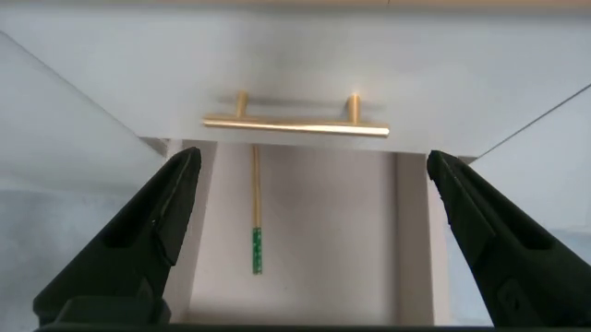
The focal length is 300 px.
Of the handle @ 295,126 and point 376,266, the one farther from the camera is point 376,266.
